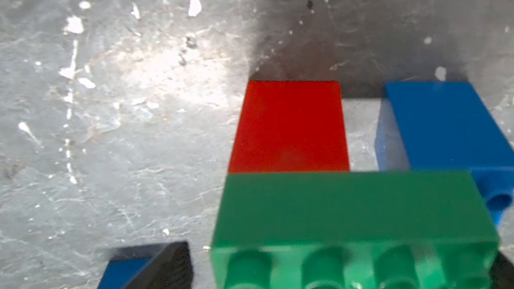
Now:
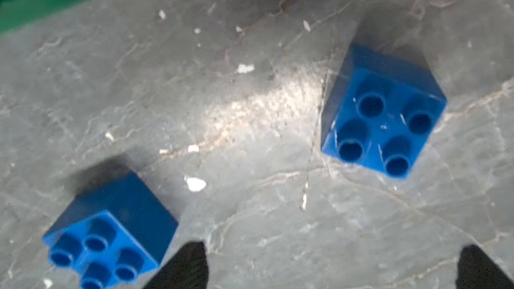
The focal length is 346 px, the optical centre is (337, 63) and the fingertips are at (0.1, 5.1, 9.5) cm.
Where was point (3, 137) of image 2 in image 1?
[65, 214]
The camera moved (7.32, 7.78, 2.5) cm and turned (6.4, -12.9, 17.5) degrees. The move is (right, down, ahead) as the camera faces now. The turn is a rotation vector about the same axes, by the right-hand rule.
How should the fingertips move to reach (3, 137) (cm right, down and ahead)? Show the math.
Match in image 1: (65, 214)
Lens distortion: small
With the camera's turn undone = (65, 214) rotated by (-6.4, 12.9, -17.5) degrees = (217, 301)
Parallax in x = 217 − 3 = 214 px
Pixels from centre = 217 − 337 = -120 px
Depth = (focal length × move right − pixels from centre × move ahead) ÷ parallax = (346 × 7.32 − (-120) × 2.5) ÷ 214 = (2532.72 − (-300)) ÷ 214 = 2832.72 ÷ 214 = 13.2 cm
Right of the camera ≈ -12.8 cm
Down from the camera ≈ 2.6 cm
Offset = (right, down, depth) − fingertips = (-12.8, 2.6, 13.2) − (0.1, 5.1, 9.5) = (-12.9, -2.5, 3.7) cm
Would closing now pinch that exact spot? no
